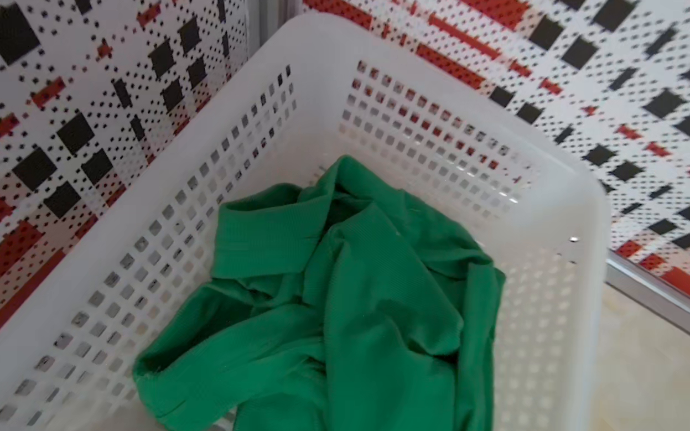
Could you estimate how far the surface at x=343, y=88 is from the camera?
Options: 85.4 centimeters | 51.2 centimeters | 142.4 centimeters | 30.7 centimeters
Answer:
30.7 centimeters
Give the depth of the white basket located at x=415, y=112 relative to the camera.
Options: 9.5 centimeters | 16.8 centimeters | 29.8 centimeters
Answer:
29.8 centimeters
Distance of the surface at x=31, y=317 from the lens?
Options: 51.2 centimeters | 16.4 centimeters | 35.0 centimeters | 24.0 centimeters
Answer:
16.4 centimeters
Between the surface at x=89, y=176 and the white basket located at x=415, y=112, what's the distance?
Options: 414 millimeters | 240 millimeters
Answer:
240 millimeters
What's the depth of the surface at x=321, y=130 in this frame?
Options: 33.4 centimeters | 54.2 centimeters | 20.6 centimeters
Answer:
33.4 centimeters
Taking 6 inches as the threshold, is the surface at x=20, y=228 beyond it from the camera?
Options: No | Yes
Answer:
Yes
